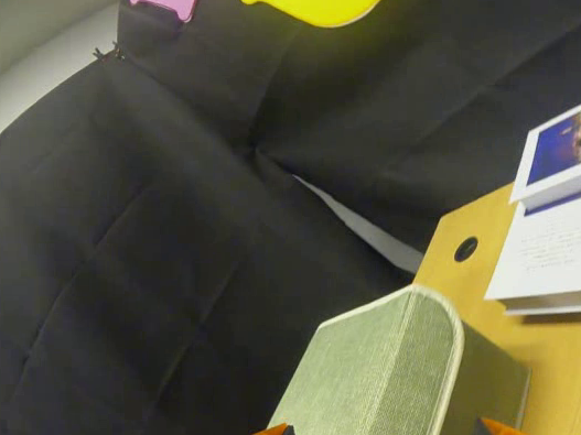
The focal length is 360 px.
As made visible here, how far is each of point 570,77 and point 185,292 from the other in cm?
99.2

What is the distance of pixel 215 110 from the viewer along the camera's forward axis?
1.105 m

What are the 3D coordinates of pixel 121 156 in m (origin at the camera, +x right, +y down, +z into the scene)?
(-0.540, -0.238, 1.049)

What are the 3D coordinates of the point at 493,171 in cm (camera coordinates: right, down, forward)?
(39.5, -12.3, 64.4)

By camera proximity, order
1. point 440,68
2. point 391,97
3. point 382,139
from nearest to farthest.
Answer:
1. point 440,68
2. point 391,97
3. point 382,139

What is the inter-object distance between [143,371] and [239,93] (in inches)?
34.34

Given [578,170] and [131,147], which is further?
[131,147]

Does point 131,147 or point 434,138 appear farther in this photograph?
point 131,147

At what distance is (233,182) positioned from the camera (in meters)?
1.079

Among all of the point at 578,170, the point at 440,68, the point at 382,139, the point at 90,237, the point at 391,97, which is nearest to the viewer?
the point at 578,170

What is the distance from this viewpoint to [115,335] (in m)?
0.824

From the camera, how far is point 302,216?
108.3cm

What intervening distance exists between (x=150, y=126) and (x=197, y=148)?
207mm

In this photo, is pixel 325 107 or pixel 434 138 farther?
pixel 325 107

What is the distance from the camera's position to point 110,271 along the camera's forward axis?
897 millimetres

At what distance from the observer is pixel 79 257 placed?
0.893 m

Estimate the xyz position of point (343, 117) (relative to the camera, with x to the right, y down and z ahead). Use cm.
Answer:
(11.0, -27.1, 81.4)

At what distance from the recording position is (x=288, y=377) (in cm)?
87.3

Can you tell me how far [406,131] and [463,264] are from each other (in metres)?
0.357

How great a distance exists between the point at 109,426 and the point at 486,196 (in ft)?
3.622

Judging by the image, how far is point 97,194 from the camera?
0.983m

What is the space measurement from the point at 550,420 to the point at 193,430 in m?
0.848

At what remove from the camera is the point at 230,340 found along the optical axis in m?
0.888
